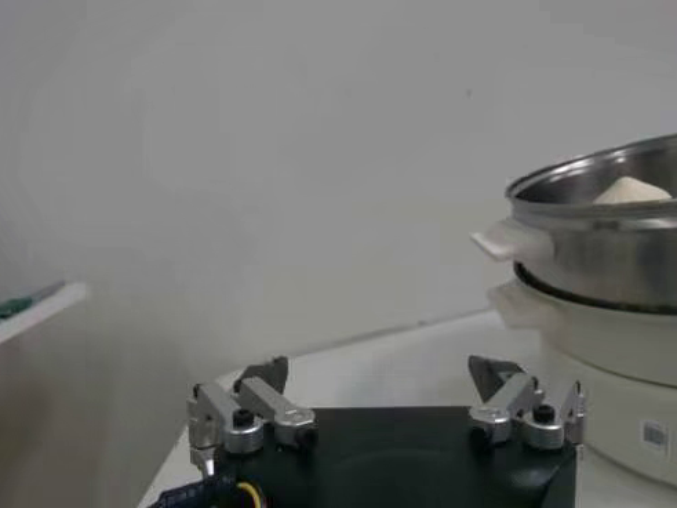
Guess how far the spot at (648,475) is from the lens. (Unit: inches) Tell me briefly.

The spot at (648,475) lies at roughly 12.7 in from the camera.

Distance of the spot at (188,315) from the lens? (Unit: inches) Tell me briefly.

The z-distance from the camera to the spot at (188,315) is 29.9 in.

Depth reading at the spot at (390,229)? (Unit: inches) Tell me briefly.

The distance between the lens and the spot at (390,229) is 27.5 in.

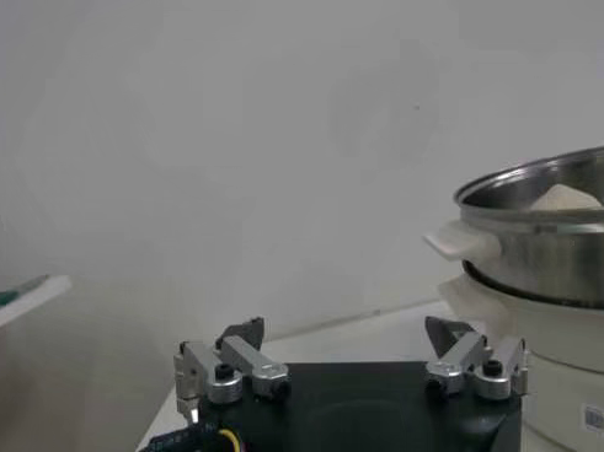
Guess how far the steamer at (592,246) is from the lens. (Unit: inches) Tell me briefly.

The steamer at (592,246) lies at roughly 10.5 in from the camera.

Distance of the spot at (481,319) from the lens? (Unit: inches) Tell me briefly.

The z-distance from the camera to the spot at (481,319) is 13.9 in.

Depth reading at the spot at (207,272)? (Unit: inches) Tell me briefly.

The distance between the lens and the spot at (207,272) is 28.5 in.

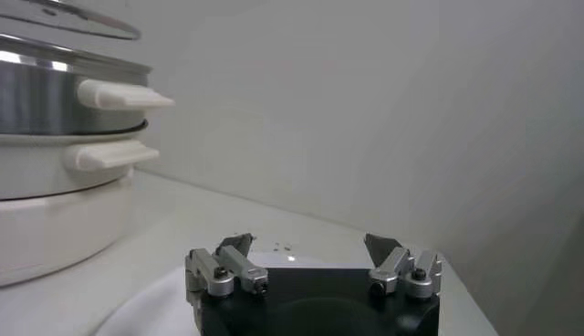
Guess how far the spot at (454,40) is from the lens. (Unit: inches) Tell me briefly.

The spot at (454,40) lies at roughly 19.7 in from the camera.

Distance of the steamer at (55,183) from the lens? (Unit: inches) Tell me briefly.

The z-distance from the camera to the steamer at (55,183) is 10.8 in.

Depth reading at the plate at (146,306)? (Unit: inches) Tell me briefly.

The distance between the lens and the plate at (146,306) is 10.6 in.

